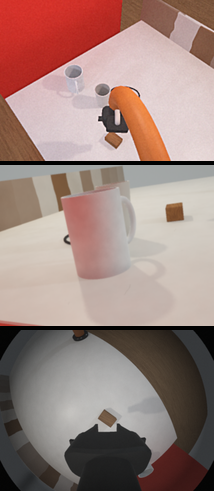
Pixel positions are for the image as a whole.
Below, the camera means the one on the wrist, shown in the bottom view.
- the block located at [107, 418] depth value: 0.27 m
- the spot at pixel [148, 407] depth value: 0.30 m
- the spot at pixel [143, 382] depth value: 0.28 m
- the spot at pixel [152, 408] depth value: 0.30 m
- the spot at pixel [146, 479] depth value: 0.37 m
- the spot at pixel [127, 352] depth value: 1.07 m
